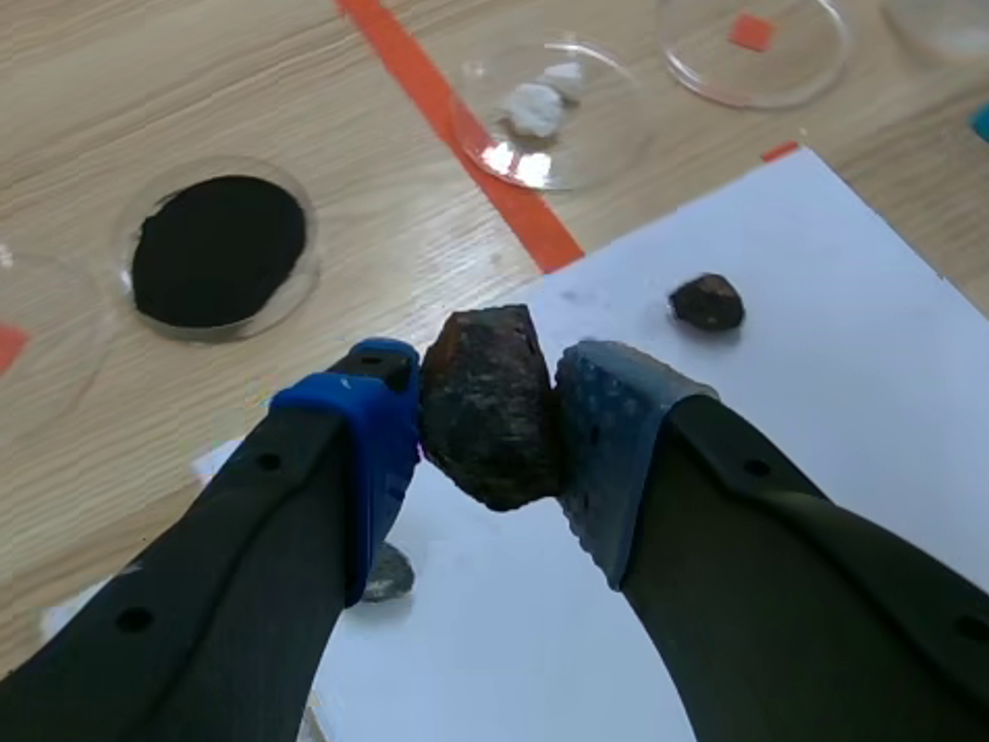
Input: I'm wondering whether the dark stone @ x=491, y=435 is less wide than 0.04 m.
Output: yes
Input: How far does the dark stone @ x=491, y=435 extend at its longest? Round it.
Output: The longest visible dimension of the dark stone @ x=491, y=435 is 0.04 m.
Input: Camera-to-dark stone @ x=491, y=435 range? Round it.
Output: The depth of the dark stone @ x=491, y=435 is 0.14 m.
